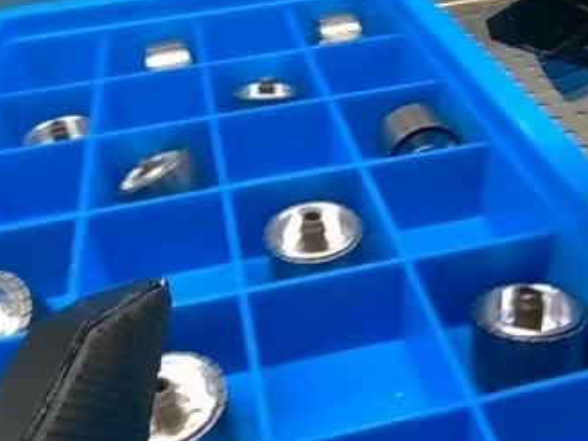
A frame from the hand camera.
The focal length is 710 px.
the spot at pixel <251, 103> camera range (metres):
0.323
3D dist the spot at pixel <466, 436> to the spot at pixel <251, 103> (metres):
0.191
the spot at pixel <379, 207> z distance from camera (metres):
0.243
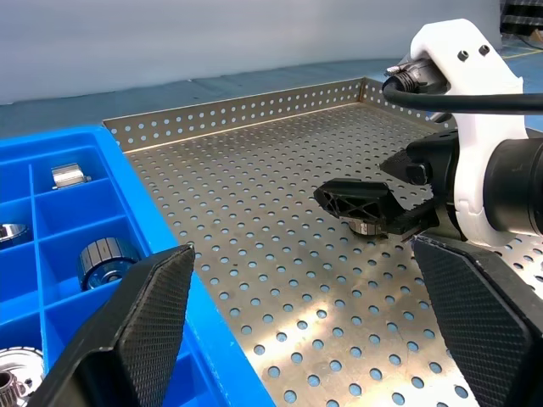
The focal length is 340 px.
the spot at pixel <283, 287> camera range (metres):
0.214
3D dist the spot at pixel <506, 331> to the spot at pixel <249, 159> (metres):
0.299
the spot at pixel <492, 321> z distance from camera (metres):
0.068
